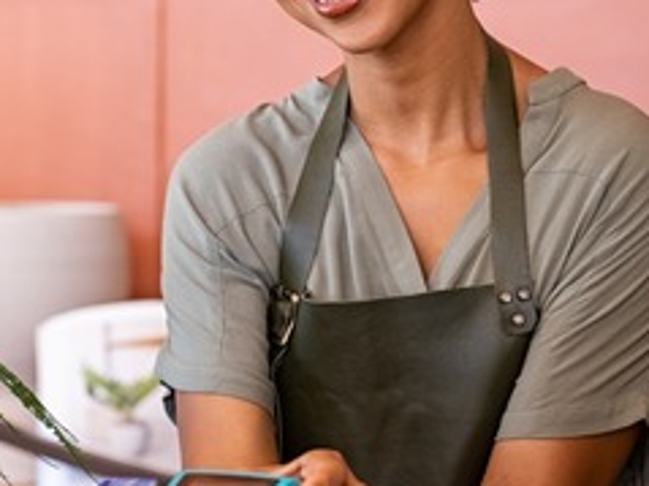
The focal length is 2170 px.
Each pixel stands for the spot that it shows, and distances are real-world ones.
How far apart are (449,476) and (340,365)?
14 cm

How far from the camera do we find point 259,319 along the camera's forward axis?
2011 mm

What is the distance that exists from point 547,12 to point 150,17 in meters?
0.65

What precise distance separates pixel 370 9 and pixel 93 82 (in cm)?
151

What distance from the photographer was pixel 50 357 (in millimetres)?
3082

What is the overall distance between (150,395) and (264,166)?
102 centimetres

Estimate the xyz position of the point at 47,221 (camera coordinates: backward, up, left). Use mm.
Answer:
(-3182, 32, 404)

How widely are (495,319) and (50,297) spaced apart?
1331 millimetres

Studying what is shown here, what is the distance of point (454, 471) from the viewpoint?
198cm

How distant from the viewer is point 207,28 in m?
3.32

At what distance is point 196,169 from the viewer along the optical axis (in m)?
2.06

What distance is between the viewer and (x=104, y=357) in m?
3.05

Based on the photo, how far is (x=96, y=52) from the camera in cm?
340

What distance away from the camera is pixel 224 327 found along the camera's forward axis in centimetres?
200

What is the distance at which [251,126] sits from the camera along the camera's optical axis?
2.10 m

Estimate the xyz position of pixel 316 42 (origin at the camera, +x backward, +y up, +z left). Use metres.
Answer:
(-3.28, 0.30, 0.01)

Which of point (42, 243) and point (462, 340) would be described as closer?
point (462, 340)

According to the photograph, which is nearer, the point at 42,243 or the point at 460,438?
the point at 460,438

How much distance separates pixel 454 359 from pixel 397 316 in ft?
0.21

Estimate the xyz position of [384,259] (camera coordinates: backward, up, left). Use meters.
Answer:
(-2.03, -0.02, -0.06)
